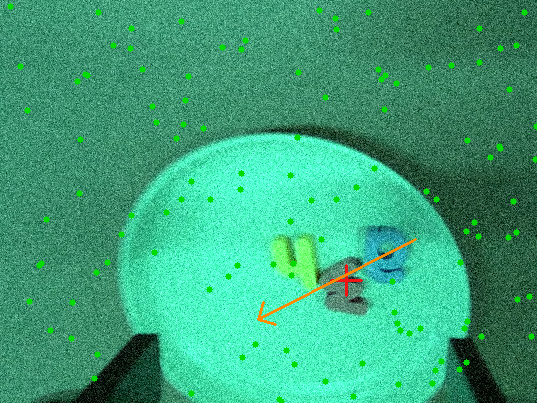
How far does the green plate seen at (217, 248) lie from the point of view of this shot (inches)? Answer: 11.8 in
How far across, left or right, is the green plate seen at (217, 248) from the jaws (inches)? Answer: 2.4 in to the left
